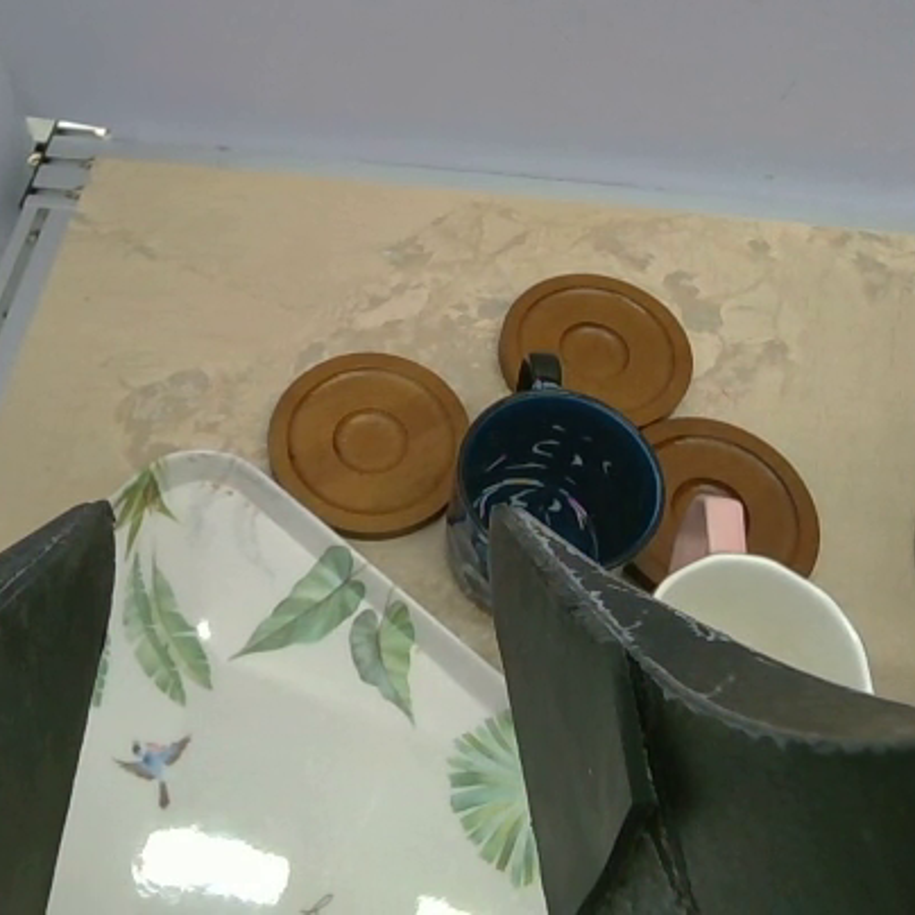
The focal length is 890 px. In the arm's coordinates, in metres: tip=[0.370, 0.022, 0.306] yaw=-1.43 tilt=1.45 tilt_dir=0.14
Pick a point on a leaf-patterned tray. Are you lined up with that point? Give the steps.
Leaf-patterned tray: pixel (300, 746)
Spot straight below the gripper: (327, 807)
Gap right in the picture: about -0.013 m
Gap up in the picture: about 0.025 m
Picture right, in the arm's axes = (cos(yaw), sin(yaw)) = (cos(-1.43), sin(-1.43)) = (0.140, -0.990)
Picture up, in the arm's axes = (-sin(yaw), cos(yaw)) = (0.990, 0.140)
Move = gap right * picture right + gap up * picture up = -0.013 * (0.140, -0.990) + 0.025 * (0.990, 0.140) = (0.023, 0.016) m
Goal = tip + move = (0.370, 0.022) + (0.023, 0.016) = (0.393, 0.038) m
Distance to move = sqrt(0.023^2 + 0.016^2) = 0.028 m
Lined up (within 0.02 m)? 0.028 >= 0.02, so no
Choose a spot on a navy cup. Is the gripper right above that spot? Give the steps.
Navy cup: pixel (551, 451)
Spot straight below the gripper: (327, 807)
Gap right in the picture: about 0.106 m
Gap up in the picture: about 0.147 m
Picture right, in the arm's axes = (cos(yaw), sin(yaw)) = (cos(-1.43), sin(-1.43)) = (0.140, -0.990)
Picture up, in the arm's axes = (-sin(yaw), cos(yaw)) = (0.990, 0.140)
Move = gap right * picture right + gap up * picture up = 0.106 * (0.140, -0.990) + 0.147 * (0.990, 0.140) = (0.160, -0.084) m
Goal = tip + move = (0.370, 0.022) + (0.160, -0.084) = (0.530, -0.062) m
Distance to move = sqrt(0.160^2 + (-0.084)^2) = 0.181 m
Lined up (within 0.02 m)? 0.181 >= 0.02, so no
